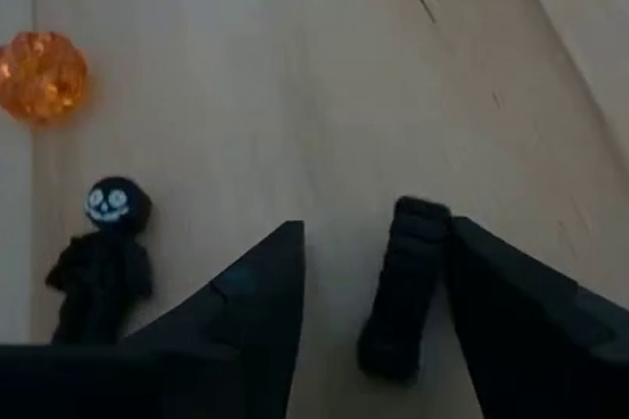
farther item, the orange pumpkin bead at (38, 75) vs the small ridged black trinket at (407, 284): the orange pumpkin bead
